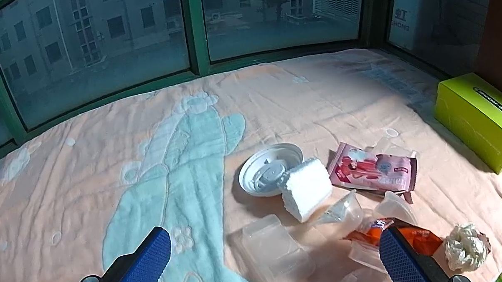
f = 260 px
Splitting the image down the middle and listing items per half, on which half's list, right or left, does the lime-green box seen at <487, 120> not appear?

Left

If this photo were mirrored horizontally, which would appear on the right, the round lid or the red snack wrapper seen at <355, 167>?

The round lid

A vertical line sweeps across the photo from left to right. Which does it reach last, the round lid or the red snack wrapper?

The red snack wrapper

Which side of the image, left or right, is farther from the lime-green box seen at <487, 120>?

Left

